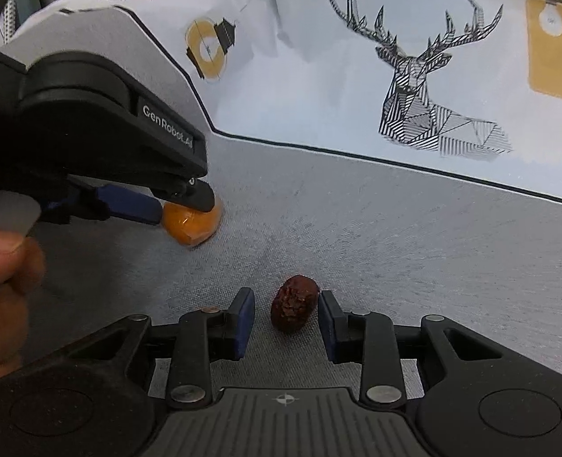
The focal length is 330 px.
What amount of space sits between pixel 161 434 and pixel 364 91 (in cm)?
32.5

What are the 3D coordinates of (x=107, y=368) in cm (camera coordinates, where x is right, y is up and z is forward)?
(-3.8, -3.1, 6.2)

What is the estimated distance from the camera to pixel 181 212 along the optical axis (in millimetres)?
211

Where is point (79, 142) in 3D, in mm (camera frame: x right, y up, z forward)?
(-68, 28, 95)

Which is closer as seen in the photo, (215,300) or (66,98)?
(66,98)

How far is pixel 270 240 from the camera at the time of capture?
0.727 feet

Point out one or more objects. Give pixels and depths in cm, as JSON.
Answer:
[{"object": "dark red date", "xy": [293, 308], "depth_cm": 17.0}, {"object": "deer", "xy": [423, 68], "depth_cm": 28.4}]

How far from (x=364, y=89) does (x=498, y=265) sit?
8.34 inches

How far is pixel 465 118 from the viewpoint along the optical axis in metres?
0.266

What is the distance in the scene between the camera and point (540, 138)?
0.233 meters

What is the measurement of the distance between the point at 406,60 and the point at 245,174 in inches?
7.93

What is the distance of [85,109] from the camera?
0.081m

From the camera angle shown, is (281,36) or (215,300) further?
(281,36)

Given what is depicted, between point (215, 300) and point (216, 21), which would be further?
point (216, 21)

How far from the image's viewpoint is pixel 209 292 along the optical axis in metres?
0.201

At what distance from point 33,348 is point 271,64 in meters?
0.360

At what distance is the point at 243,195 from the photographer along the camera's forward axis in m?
0.253

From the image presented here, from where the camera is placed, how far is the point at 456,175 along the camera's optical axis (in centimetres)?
23.4
